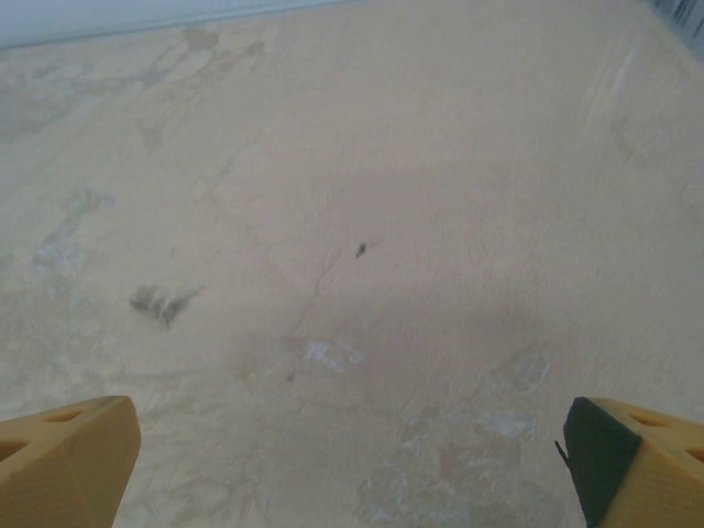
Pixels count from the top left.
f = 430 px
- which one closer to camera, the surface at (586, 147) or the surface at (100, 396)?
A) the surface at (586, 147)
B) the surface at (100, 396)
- B
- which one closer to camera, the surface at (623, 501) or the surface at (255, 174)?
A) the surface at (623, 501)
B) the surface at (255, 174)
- A
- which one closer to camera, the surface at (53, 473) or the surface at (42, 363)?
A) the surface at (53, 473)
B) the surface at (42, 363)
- A
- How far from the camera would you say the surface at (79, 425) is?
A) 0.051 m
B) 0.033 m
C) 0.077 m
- C
